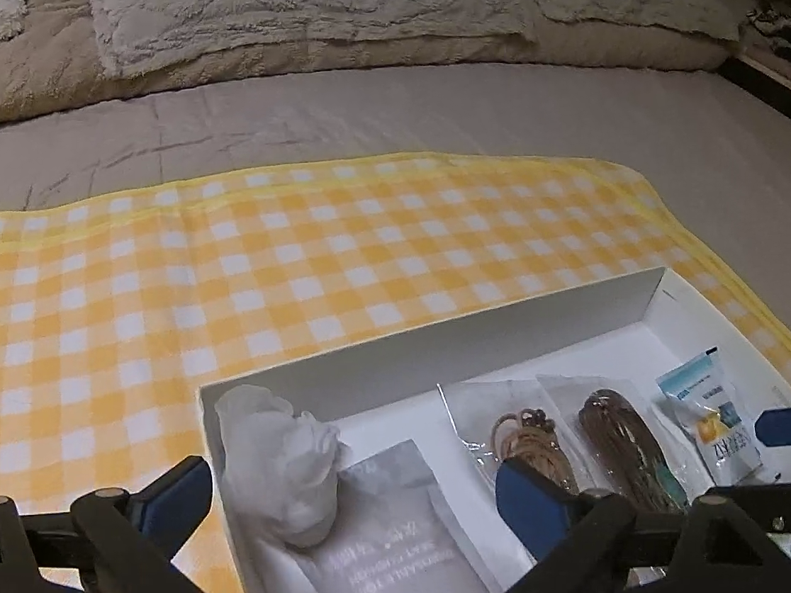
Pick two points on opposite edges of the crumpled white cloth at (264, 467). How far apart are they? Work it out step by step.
Physical size ≈ 4.4 cm
Edge pixels: (223, 467), (339, 467)
Size in the image = 339 - 223 = 116 px
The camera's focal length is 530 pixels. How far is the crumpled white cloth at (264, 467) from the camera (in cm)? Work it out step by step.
Distance = focal length × physical size / size in the image = 530 × 4.4 / 116 = 20.1 cm
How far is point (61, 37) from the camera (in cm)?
54.1
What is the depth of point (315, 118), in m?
0.549
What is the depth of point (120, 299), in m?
0.328
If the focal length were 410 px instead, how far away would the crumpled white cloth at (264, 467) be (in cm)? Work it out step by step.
Distance = focal length × physical size / size in the image = 410 × 4.4 / 116 = 15.6 cm
